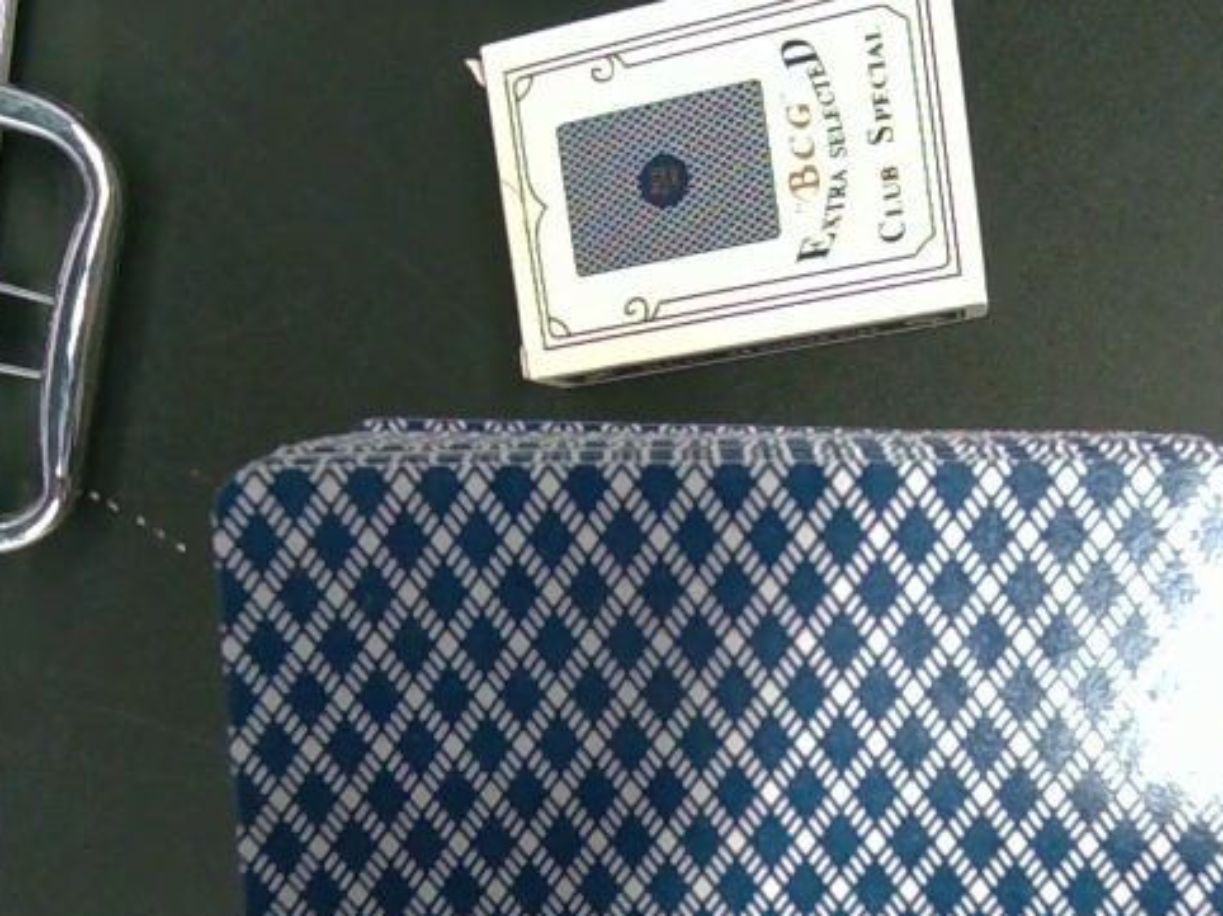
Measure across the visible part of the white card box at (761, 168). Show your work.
Actual size ≈ 8.8 cm
Opposite edges: (502, 206), (967, 138)
Size in the image = √((967 - 502)² + (206 - 138)²) = 470 px
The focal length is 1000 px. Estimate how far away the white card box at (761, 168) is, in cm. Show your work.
Distance = focal length × actual size / size in the image = 1000 × 8.8 / 470 = 18.7 cm
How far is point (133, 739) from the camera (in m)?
0.248
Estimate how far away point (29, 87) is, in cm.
23.3
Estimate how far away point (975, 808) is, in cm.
6.3
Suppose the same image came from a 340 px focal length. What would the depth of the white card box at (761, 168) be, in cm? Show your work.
Distance = focal length × actual size / size in the image = 340 × 8.8 / 470 = 6.4 cm
